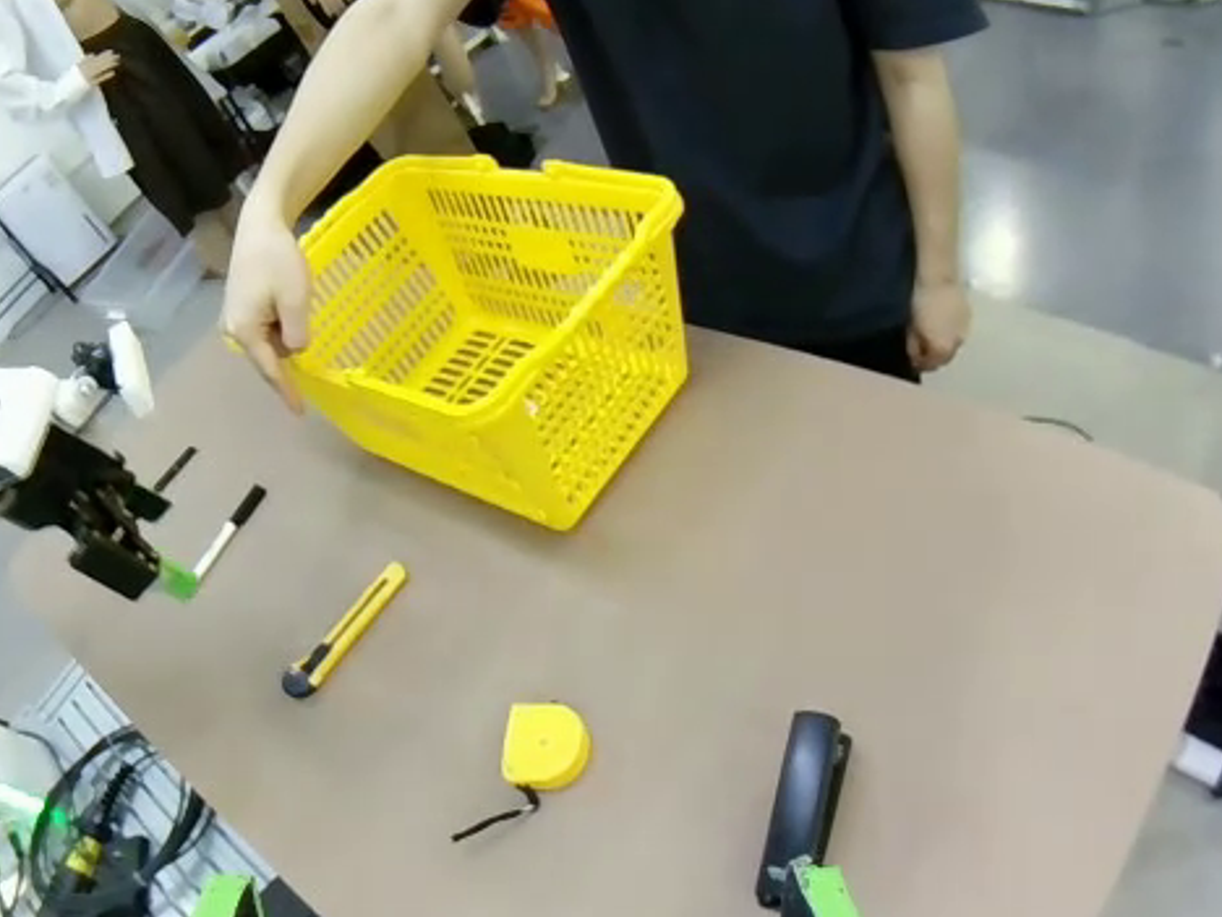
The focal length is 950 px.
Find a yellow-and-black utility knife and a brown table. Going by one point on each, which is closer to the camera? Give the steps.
Yellow-and-black utility knife: at (343, 633), depth ≈ 78.8 cm
Brown table: at (980, 602), depth ≈ 59.0 cm
Compare the depths: 59.0 < 78.8
Answer: brown table
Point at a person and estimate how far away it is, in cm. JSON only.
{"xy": [768, 100], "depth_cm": 72.7}
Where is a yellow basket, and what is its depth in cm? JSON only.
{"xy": [494, 327], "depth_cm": 93.3}
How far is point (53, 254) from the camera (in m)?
3.68
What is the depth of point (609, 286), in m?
0.62
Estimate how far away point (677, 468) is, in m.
0.75
